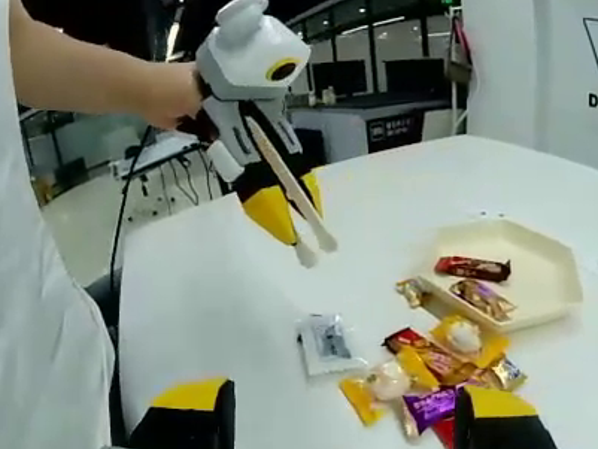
Question: What's the distance to the tray seen at x=545, y=261 from the camera position (centimeters)? A rough figure will do.
Answer: 32cm

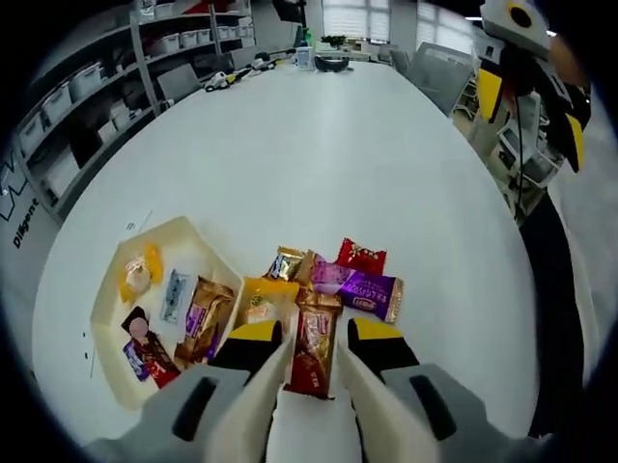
Question: What's the distance to the brown snack bar seen at x=314, y=349 from the camera position (centimeters)? A rough figure will do.
Answer: 13cm

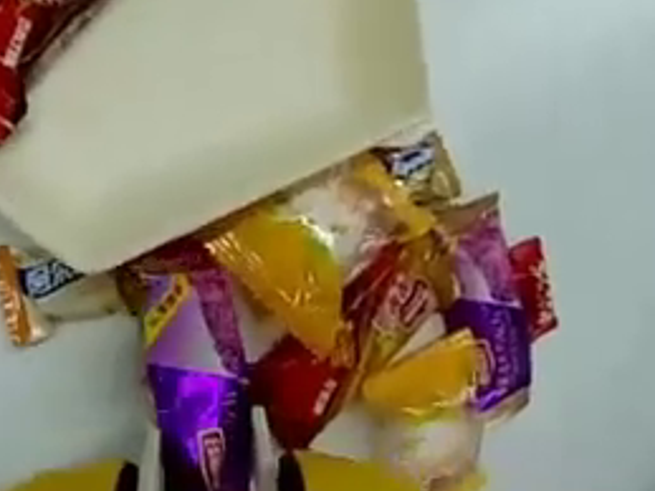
Question: What's the distance to the purple-wrapped candy seen at x=198, y=431 from the camera position (centimeters)? A rough figure will do.
Answer: 12cm

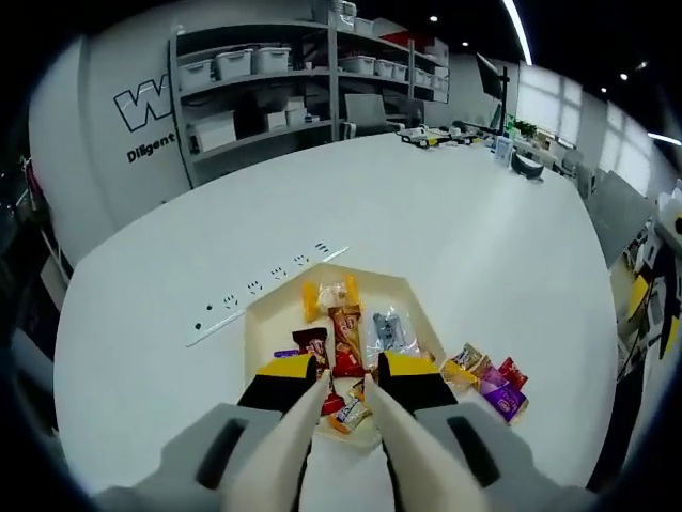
Question: What's the distance to point x=369, y=245 from the camera position (centimeters)? A rough figure will do.
Answer: 37cm

